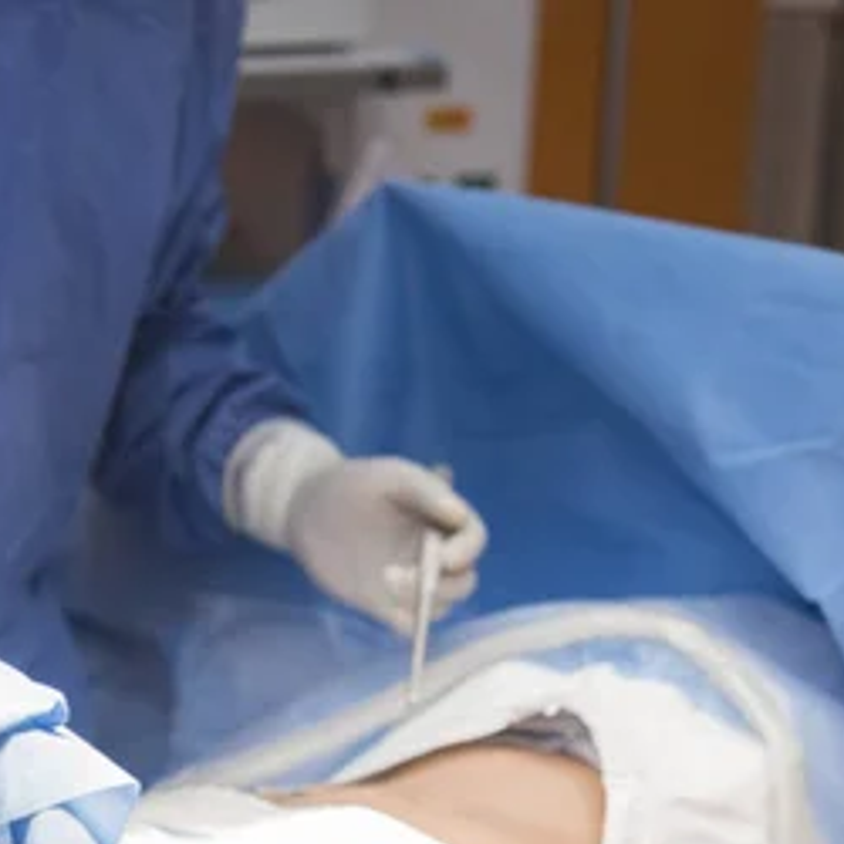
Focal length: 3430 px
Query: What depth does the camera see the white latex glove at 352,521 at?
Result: 1.840 m
